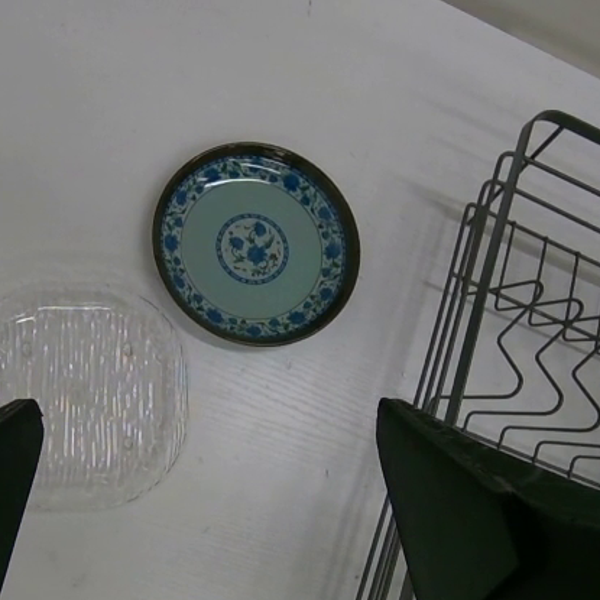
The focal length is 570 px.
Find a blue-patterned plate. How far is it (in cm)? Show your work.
Position in the image: (256, 247)
Edges: (153, 244), (357, 244)
Size in the image = 357 - 153 = 204 px
True size: about 14.9 cm
Depth = focal length * true size / size in the image = 570 * 14.9 / 204 = 41.6 cm
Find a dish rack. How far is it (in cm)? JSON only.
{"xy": [555, 359], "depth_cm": 44.7}
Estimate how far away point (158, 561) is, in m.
0.363
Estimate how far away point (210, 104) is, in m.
0.424
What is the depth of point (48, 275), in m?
0.379
